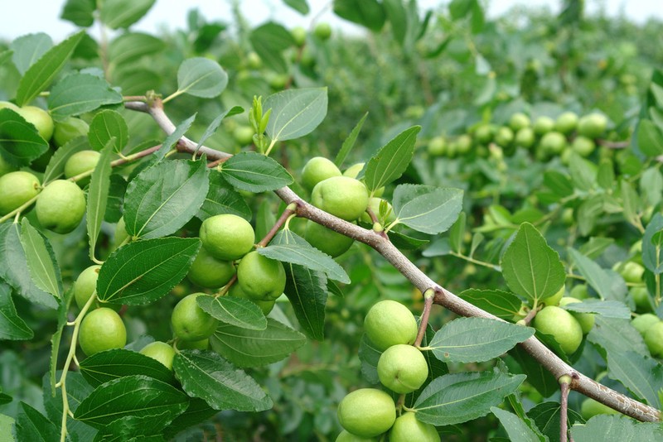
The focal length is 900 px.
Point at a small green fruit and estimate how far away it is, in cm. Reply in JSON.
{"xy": [341, 197], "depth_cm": 43.4}
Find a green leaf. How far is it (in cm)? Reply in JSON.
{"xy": [99, 195], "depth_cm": 41.2}
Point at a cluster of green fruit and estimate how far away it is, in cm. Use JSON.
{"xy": [529, 136], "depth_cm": 84.0}
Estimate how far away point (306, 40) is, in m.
0.85
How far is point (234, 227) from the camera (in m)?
0.41
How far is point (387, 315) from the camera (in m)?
0.41
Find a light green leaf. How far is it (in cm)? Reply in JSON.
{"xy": [295, 112], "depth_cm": 48.9}
